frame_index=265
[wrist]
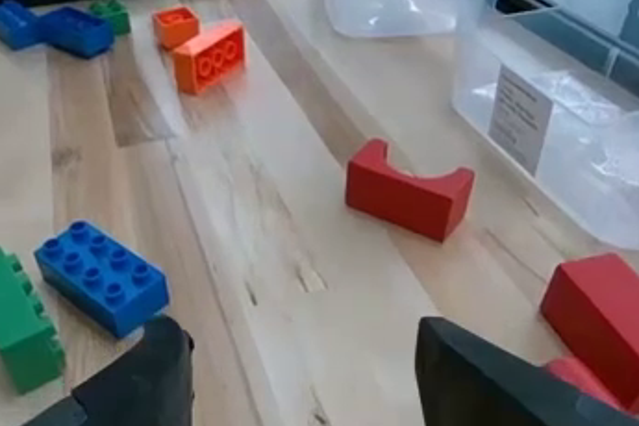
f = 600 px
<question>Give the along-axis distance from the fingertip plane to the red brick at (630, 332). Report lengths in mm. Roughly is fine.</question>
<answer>111</answer>
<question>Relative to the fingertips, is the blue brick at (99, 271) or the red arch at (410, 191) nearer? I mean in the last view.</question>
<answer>blue brick</answer>
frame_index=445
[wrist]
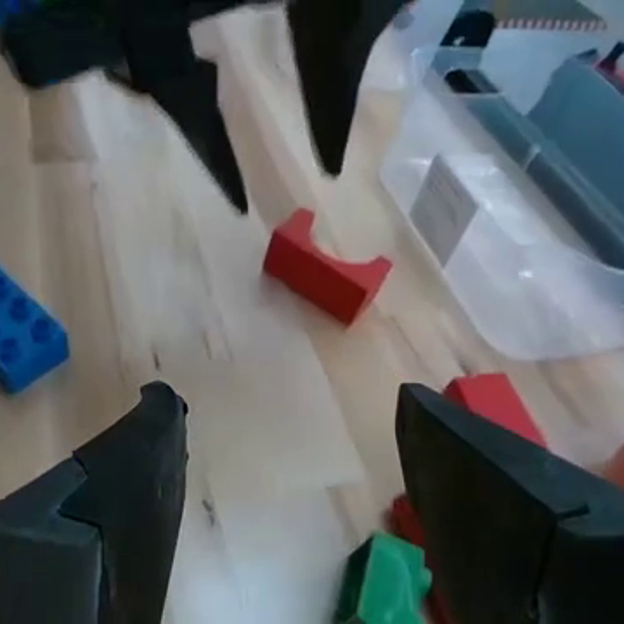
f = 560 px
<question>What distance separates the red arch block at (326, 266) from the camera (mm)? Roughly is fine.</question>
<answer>292</answer>
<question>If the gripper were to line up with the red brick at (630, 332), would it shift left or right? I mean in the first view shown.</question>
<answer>right</answer>
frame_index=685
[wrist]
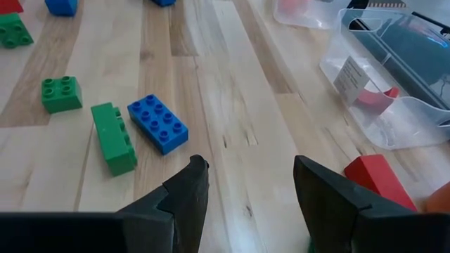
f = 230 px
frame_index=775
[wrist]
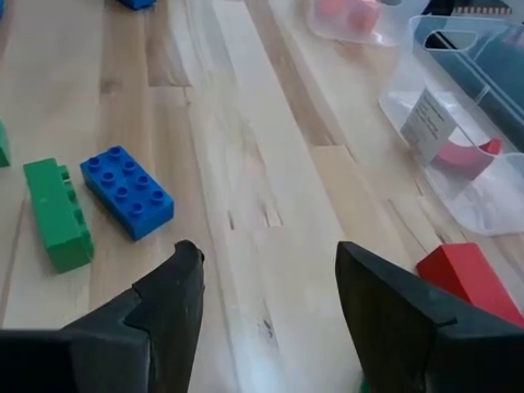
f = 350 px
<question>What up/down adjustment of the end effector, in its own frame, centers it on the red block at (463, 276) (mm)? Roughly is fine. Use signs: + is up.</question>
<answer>-65</answer>
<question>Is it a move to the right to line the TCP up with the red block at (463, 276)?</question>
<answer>Yes.</answer>
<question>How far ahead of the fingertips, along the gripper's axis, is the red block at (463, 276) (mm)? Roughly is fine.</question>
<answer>92</answer>
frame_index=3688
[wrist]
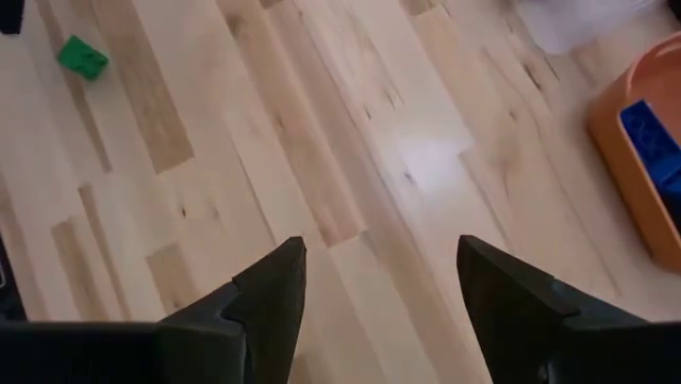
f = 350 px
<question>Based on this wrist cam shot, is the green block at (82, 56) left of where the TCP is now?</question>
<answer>Yes.</answer>
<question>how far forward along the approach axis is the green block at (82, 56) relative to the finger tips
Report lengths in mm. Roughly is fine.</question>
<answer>289</answer>
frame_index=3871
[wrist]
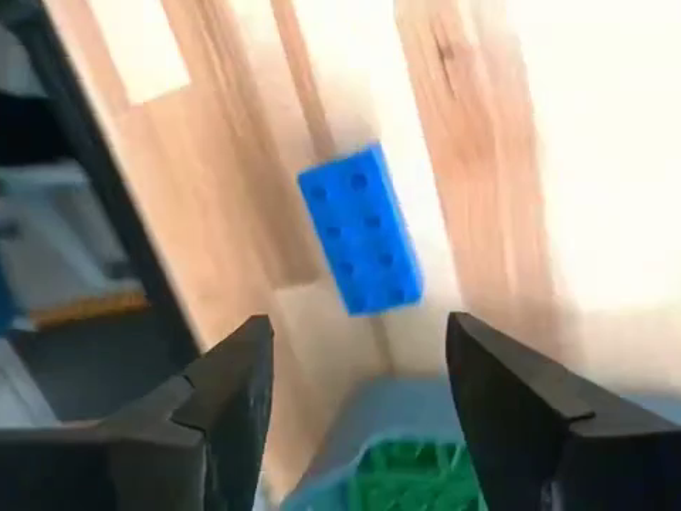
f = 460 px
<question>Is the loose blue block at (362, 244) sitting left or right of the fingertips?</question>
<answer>right</answer>
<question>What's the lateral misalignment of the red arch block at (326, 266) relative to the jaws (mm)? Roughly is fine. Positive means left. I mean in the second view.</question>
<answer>-36</answer>
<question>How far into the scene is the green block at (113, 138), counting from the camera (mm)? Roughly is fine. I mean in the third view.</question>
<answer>202</answer>
